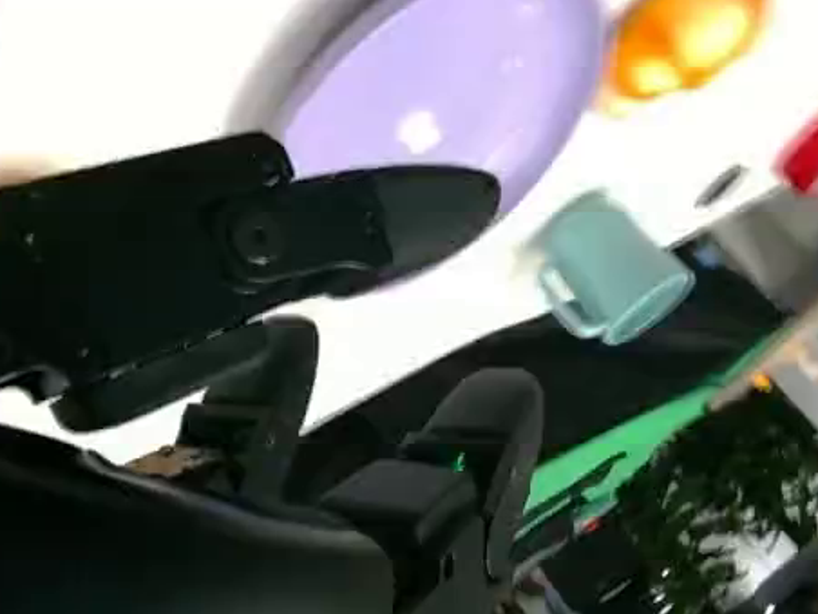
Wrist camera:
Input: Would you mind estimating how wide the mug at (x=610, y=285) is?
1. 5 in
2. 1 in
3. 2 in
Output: 1.
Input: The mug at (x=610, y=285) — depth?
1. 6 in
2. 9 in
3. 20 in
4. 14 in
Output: 3.
